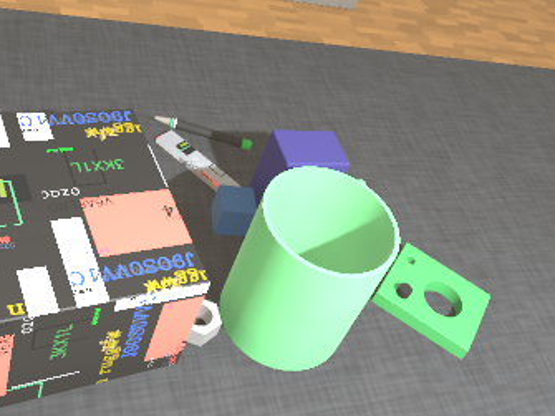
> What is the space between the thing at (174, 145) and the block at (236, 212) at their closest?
7 mm.
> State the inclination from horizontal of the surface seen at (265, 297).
90 degrees.
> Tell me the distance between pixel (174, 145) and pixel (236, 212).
95 mm.
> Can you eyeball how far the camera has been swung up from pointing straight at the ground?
47 degrees.
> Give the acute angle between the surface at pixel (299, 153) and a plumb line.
90 degrees.
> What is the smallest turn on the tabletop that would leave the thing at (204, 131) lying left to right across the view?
5 degrees.
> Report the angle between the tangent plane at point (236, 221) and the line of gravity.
1 degree.
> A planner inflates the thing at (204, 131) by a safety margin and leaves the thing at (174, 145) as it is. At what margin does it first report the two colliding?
5 mm.
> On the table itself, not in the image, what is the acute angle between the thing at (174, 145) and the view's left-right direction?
38 degrees.
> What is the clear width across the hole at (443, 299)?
33 mm.
